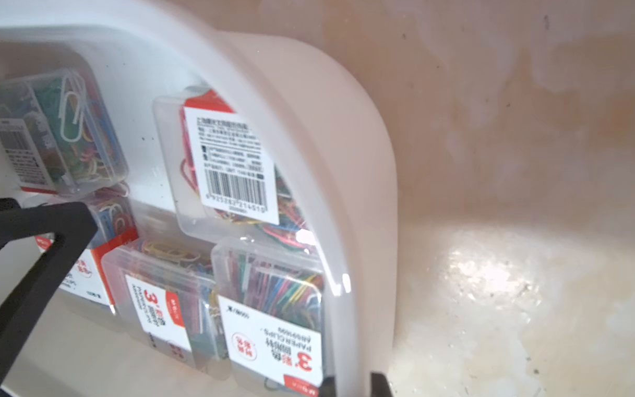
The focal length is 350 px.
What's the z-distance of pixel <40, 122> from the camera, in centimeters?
16.9 centimeters
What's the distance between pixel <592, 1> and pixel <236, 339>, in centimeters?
15.7 centimeters
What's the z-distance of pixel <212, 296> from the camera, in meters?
0.156 meters
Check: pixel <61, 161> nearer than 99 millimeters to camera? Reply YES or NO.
NO
